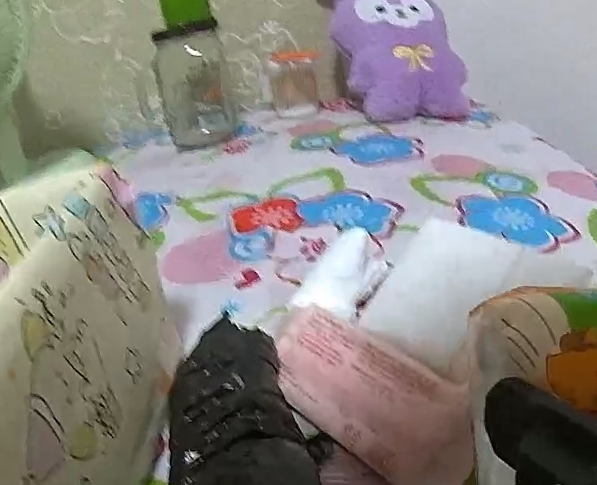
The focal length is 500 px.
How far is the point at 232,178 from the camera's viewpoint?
0.43m

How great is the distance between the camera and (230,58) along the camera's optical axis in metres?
0.63

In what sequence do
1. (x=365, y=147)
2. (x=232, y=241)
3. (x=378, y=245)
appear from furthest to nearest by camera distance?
(x=365, y=147) > (x=232, y=241) > (x=378, y=245)

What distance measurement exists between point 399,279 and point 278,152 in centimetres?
29.5

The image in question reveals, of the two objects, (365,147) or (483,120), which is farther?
(483,120)

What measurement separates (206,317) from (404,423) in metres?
0.13

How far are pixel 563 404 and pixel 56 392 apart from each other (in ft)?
0.39

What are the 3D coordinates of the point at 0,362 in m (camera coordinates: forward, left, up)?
(0.094, 0.067, -0.023)

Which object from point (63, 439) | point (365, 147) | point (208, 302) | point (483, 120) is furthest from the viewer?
point (483, 120)

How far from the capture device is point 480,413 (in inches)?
4.26

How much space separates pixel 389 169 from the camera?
405 mm

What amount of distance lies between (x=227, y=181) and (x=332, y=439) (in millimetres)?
296

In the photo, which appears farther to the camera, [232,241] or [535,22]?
[535,22]

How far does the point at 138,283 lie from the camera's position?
0.19m

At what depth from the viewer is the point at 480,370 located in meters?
0.11

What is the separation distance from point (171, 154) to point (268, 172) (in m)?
0.16

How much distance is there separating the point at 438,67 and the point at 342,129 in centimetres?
13.3

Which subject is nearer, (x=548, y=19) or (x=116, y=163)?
(x=116, y=163)

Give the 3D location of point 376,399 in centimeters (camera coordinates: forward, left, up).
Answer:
(16.3, -2.7, -5.3)

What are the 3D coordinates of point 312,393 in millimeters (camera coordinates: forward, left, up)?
(178, -5, -56)

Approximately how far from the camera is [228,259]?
30.4 cm

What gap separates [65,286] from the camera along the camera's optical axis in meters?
0.13

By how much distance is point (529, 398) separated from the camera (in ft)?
0.29
